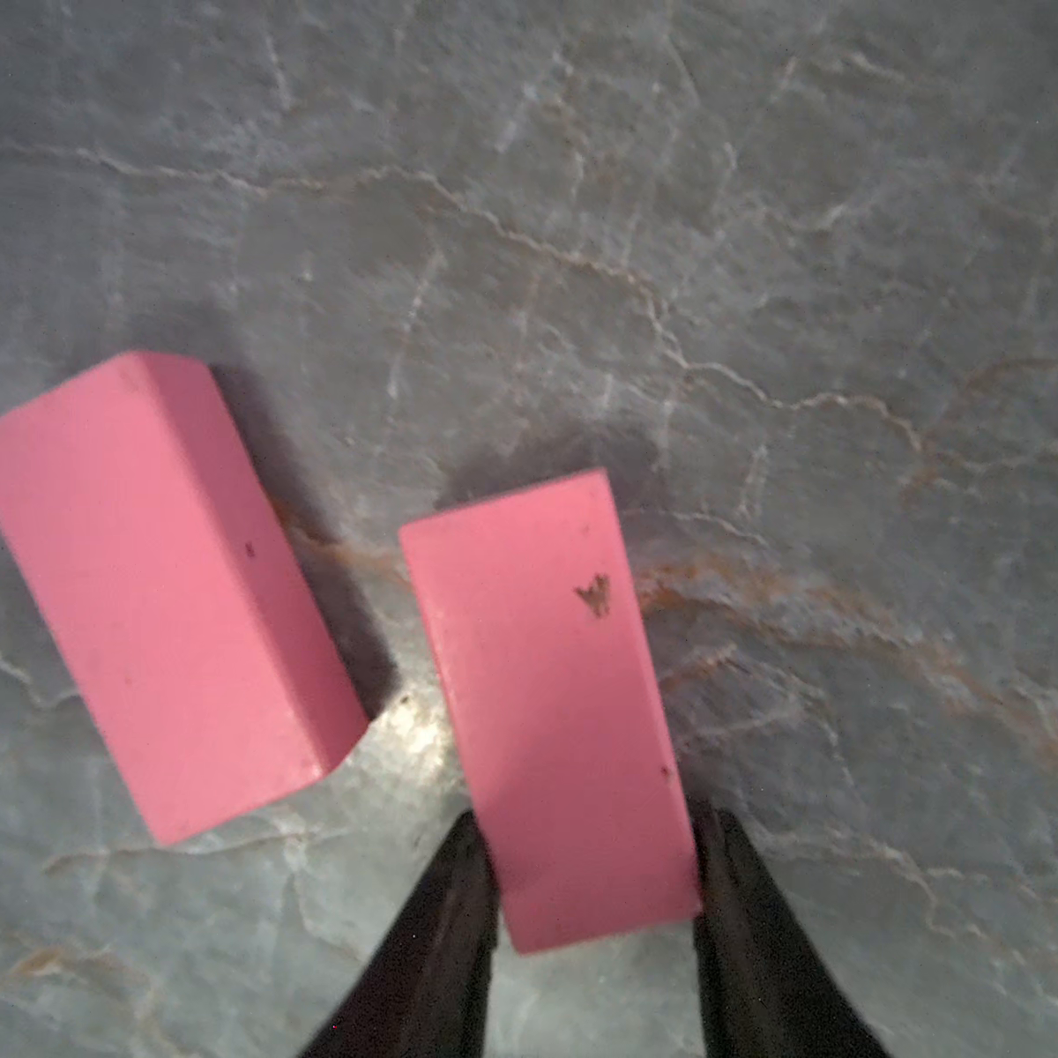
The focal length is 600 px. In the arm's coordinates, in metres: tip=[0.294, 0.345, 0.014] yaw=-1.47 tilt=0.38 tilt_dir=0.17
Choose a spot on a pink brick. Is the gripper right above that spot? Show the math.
Pink brick: pixel (116, 475)
Where the gripper would land: (588, 856)
Error right in the image ≈ -0.063 m
Error up in the image ≈ 0.057 m
Image right, in the arm's axes = (cos(yaw), sin(yaw)) = (cos(-1.47), sin(-1.47)) = (0.101, -0.995)
Image up, in the arm's axes = (-sin(yaw), cos(yaw)) = (0.995, 0.101)
Move = error right · image right + error up · image up = -0.063 · (0.101, -0.995) + 0.057 · (0.995, 0.101) = (0.050, 0.068) m
Goal = tip + move = (0.294, 0.345) + (0.050, 0.068) = (0.344, 0.413) m
Distance to move = √(0.050² + 0.068²) = 0.084 m
Lined up (within 0.02 m)? 0.084 ≥ 0.02, so no
